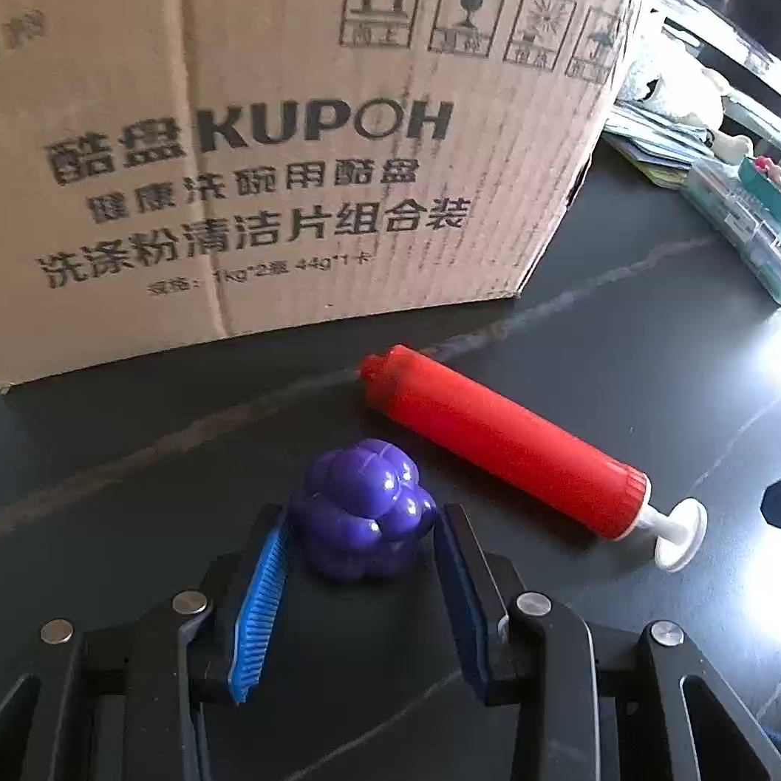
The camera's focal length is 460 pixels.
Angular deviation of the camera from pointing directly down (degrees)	33
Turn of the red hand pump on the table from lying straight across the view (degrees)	26
